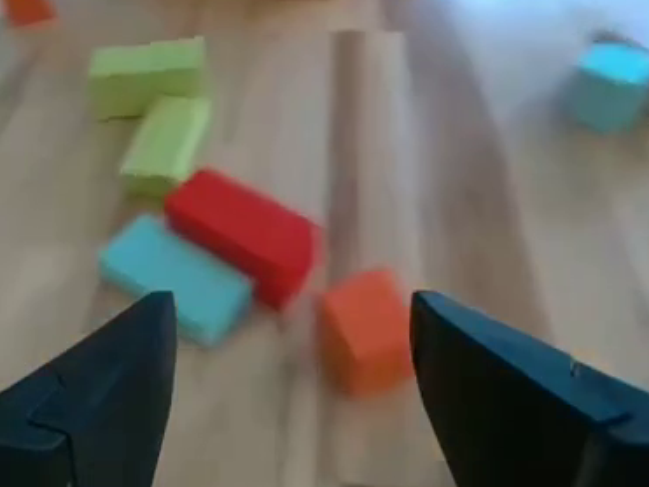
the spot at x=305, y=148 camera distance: 294 mm
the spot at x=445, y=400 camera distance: 95 mm
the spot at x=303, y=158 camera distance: 289 mm
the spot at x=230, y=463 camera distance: 193 mm
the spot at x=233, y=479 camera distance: 190 mm
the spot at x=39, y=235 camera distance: 249 mm
